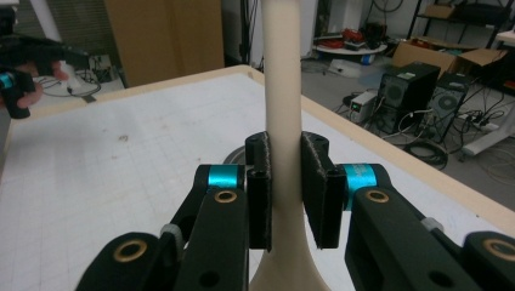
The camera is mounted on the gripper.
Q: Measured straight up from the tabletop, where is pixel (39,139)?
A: 0.0 cm
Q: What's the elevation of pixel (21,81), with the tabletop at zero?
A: 14.5 cm
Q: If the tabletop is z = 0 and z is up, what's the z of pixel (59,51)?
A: 15.1 cm
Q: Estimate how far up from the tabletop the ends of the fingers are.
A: 18.8 cm
